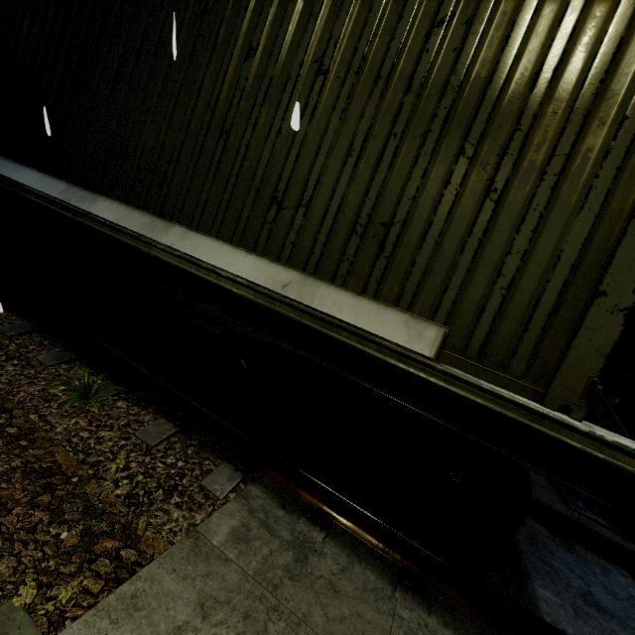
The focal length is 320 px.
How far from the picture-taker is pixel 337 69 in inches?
108

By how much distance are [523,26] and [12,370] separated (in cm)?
503

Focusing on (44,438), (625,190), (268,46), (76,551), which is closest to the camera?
(76,551)

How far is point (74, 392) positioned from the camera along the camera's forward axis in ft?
9.22

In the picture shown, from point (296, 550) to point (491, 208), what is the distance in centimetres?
267

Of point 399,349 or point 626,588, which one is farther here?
point 626,588

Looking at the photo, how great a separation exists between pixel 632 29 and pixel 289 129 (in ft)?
7.88

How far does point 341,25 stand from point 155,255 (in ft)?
8.64

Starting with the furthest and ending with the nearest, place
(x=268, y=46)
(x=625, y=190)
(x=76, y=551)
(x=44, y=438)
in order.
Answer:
1. (x=268, y=46)
2. (x=44, y=438)
3. (x=625, y=190)
4. (x=76, y=551)

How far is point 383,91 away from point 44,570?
3.69 metres

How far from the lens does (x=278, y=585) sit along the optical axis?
5.99ft

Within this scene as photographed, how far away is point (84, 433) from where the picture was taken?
2.57m

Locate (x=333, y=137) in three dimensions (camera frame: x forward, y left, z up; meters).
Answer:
(2.69, -0.14, 1.53)

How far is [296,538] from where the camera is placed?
220 centimetres

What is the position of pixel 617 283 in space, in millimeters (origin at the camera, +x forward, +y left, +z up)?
(1898, -1795, 205)

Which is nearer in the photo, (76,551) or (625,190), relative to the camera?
(76,551)

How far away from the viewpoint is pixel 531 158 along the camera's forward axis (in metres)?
2.16

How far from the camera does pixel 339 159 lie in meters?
2.69

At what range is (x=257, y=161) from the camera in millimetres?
3004

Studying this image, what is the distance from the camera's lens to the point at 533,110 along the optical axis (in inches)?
84.3

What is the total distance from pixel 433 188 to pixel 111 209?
338 cm

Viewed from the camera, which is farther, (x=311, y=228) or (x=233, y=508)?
(x=311, y=228)

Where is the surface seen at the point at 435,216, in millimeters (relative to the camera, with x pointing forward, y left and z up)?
(2352, -871, 746)
